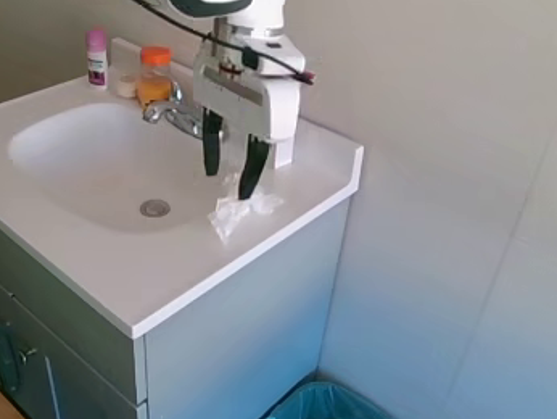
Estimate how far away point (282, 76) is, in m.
0.739
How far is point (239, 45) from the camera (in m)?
0.741
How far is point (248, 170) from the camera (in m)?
0.805
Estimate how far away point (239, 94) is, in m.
0.786
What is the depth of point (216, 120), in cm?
86.3
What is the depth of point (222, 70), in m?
0.785
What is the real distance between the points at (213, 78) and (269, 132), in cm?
14.5
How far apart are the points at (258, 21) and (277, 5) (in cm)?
3.2
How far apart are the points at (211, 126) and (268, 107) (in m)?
0.152
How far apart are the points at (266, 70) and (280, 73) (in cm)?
2.1
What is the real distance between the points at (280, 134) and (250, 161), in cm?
6.7
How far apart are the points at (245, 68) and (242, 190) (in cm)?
16.4
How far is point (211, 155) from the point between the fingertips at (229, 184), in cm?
5.0
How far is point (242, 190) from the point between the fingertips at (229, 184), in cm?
5.1
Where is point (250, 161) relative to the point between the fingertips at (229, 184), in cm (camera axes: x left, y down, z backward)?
-2.5, -2.6, 7.1
